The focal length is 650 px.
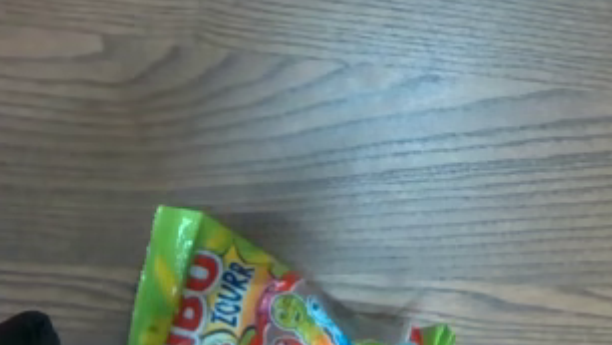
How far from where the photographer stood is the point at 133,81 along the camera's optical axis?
36.5 centimetres

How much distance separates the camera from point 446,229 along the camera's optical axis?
1.236 feet

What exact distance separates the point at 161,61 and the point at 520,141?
21.0 centimetres

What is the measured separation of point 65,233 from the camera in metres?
0.366

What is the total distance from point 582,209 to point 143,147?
0.844 ft

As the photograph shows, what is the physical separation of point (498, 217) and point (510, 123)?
0.185 feet

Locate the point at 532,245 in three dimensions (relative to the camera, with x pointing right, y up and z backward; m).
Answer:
(0.136, -0.044, -0.380)

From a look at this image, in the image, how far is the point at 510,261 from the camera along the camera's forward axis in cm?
37.9

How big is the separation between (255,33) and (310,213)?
105mm

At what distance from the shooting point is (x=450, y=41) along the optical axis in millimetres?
372

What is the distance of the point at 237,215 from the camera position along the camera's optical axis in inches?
14.58

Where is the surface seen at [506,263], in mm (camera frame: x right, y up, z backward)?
(119, -54, -379)

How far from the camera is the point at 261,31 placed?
0.366m

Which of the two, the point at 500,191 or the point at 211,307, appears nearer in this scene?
the point at 211,307

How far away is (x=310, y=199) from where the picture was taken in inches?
14.64

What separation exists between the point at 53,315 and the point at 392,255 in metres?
0.183

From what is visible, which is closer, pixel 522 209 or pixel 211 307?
pixel 211 307

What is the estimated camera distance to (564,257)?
0.381 meters

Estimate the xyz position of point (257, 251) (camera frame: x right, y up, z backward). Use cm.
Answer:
(-2.4, -4.2, -35.8)

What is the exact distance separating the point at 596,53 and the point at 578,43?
0.013 metres
